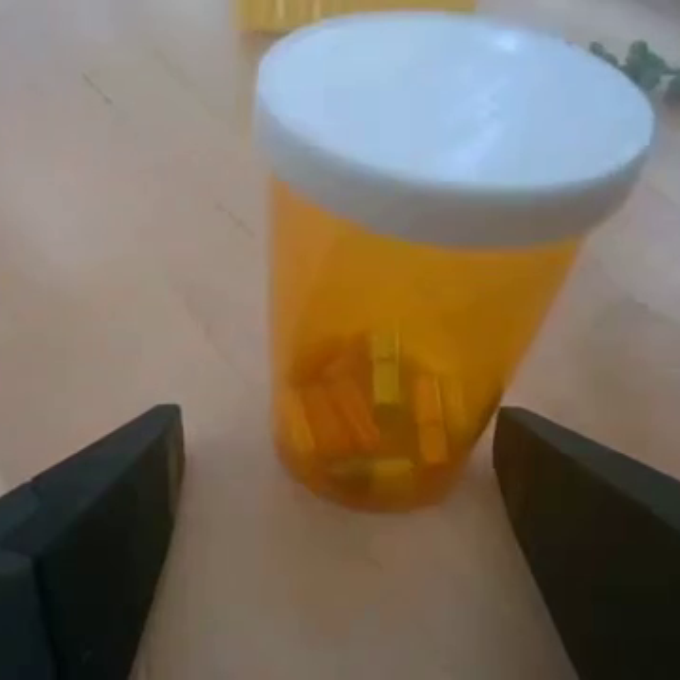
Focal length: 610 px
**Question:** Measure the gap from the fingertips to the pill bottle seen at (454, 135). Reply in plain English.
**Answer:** The distance from the fingertips to the pill bottle seen at (454, 135) is 62 millimeters.

